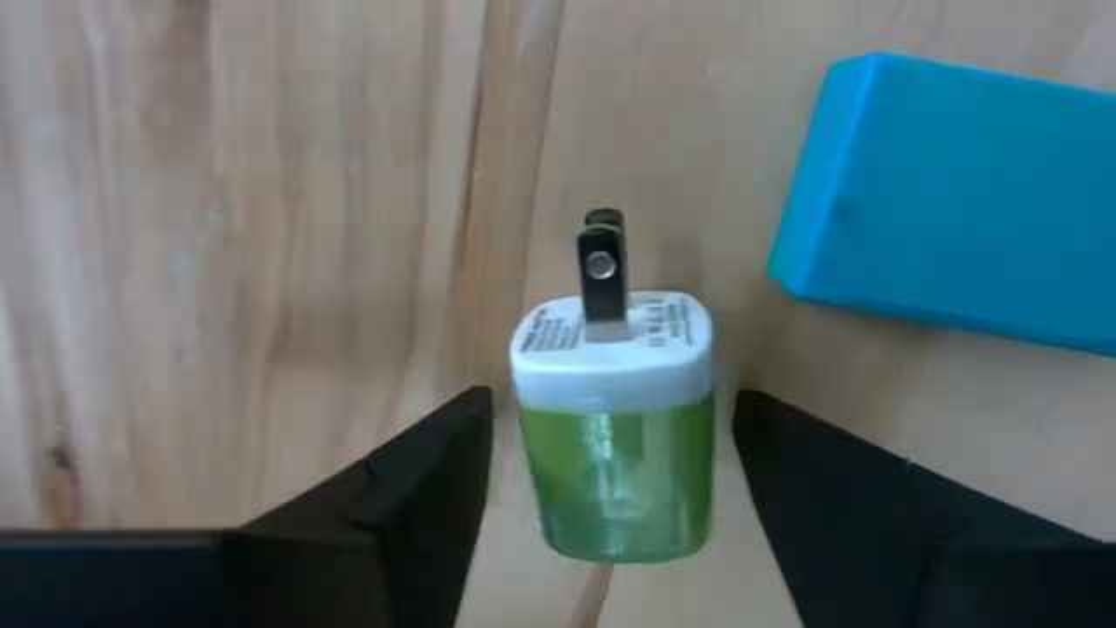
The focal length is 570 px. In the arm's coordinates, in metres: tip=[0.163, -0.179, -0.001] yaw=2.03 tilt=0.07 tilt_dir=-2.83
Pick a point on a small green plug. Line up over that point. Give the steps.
Small green plug: at (614, 428)
Where the gripper would land: (614, 416)
Error right in the picture ≈ -0.003 m
Error up in the picture ≈ 0.014 m, after correcting for the viewing angle (in raw pixels, the point is below the landing spot)
Picture right, in the arm's axes = (cos(yaw), sin(yaw)) = (cos(2.03), sin(2.03)) = (-0.443, 0.896)
Picture up, in the arm's axes = (-sin(yaw), cos(yaw)) = (-0.896, -0.443)
Move = error right × picture right + error up × picture up = -0.003 × (-0.443, 0.896) + 0.014 × (-0.896, -0.443) = (-0.011, -0.009) m
New position = tip + move = (0.163, -0.179) + (-0.011, -0.009) = (0.152, -0.188) m
Length of the move = √((-0.011)² + (-0.009)²) = 0.014 m
Already lined up (within 0.02 m)? 0.014 < 0.02, so yes
